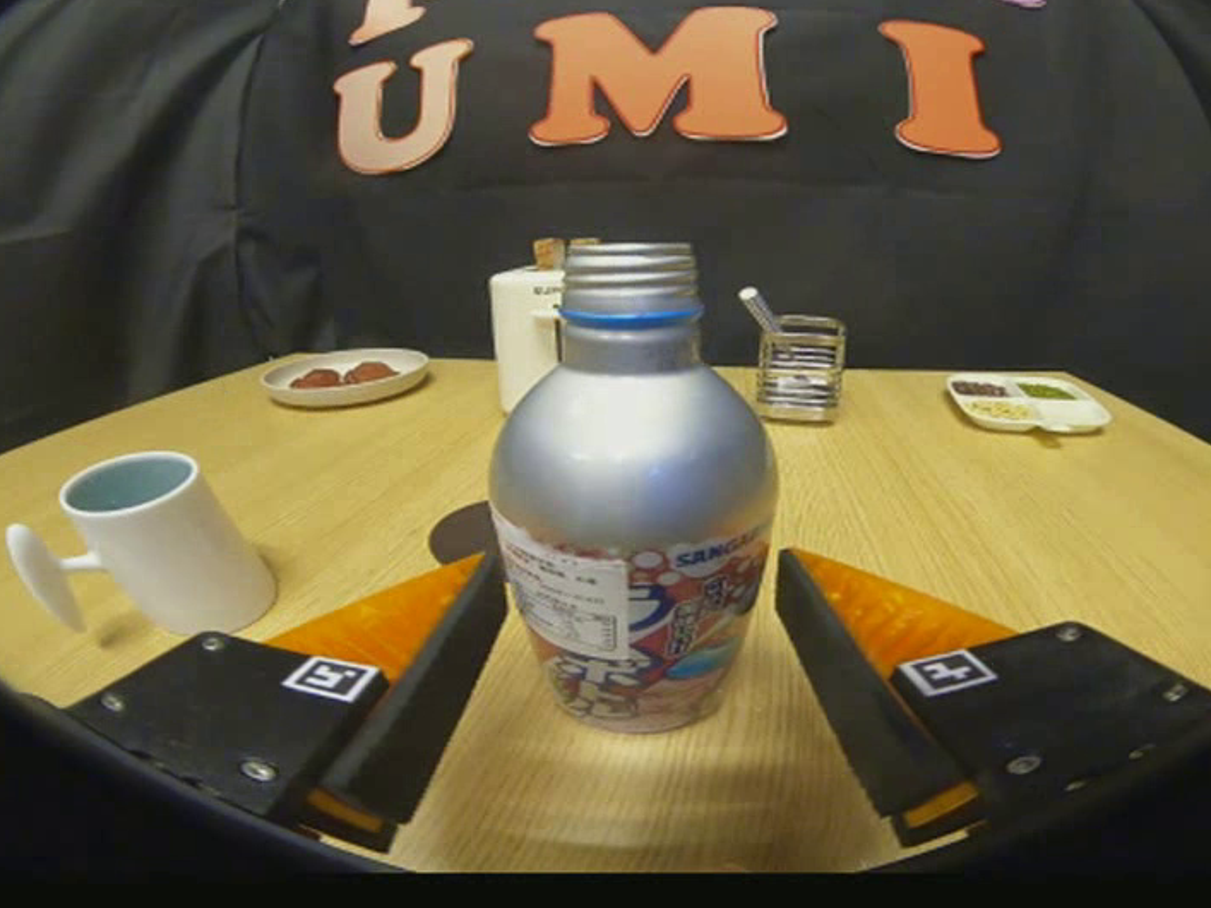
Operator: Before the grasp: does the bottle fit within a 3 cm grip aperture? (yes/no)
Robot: no
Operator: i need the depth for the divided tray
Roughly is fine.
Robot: 48 cm
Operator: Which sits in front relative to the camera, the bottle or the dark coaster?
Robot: the bottle
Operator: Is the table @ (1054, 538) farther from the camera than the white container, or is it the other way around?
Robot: the white container
